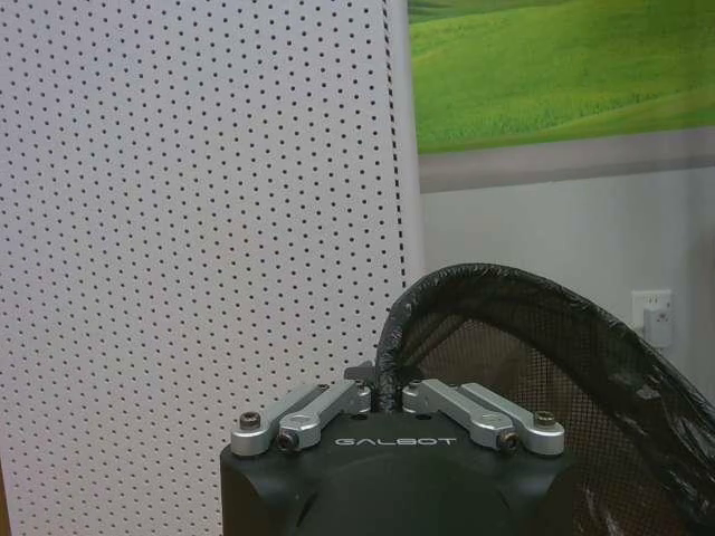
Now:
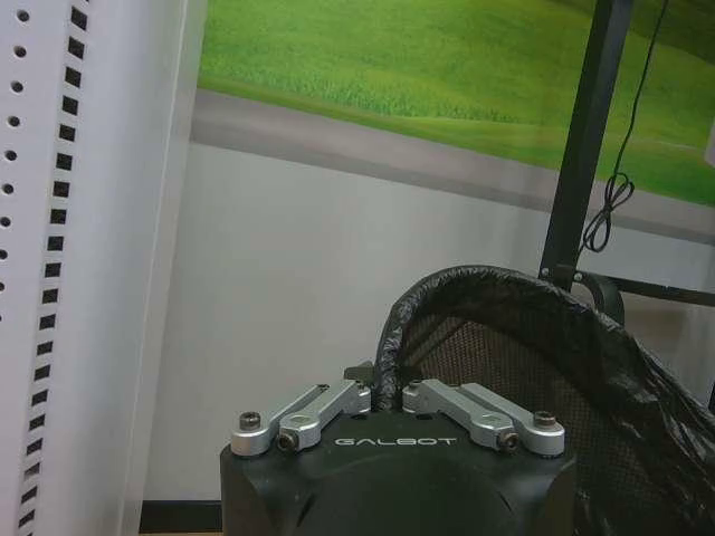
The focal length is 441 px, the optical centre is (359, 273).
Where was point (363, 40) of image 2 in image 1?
[503, 80]
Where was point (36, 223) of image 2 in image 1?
[398, 265]
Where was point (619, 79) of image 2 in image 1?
out of view
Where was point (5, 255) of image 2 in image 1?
[386, 282]
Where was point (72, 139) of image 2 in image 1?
[401, 223]
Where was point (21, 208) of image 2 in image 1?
[391, 259]
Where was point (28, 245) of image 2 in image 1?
[396, 275]
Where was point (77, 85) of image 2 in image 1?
[399, 198]
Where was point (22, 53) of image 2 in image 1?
[380, 192]
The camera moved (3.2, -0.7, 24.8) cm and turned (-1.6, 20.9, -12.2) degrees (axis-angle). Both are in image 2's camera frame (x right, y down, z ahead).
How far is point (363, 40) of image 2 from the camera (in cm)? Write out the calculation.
Match in image 1: (503, 80)
Lens distortion: small
Corrected for the turn = (503, 80) rotated by (1.6, -20.9, 12.2) degrees = (375, 94)
Disparity in y = 94 − 40 = 54 px
Pixels from centre = 94 − 273 = -179 px
Depth = (focal length × move down − pixels from centre × move ahead) / disparity = (441 × (-0.7) − (-179) × 24.8) / 54 = (-308.7 − (-4439.2)) / 54 = 4130.5 / 54 = 76.5 cm
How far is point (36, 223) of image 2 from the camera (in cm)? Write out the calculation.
Match in image 1: (398, 265)
Lens distortion: small
Corrected for the turn = (398, 265) rotated by (1.6, -20.9, 12.2) degrees = (237, 243)
Disparity in x = 237 − 36 = 201 px
Pixels from centre = 237 − 359 = -122 px
Depth = (focal length × move right − pixels from centre × move ahead) / disparity = (441 × 3.2 − (-122) × 24.8) / 201 = (1411.2 − (-3025.6)) / 201 = 4436.8 / 201 = 22.1 cm
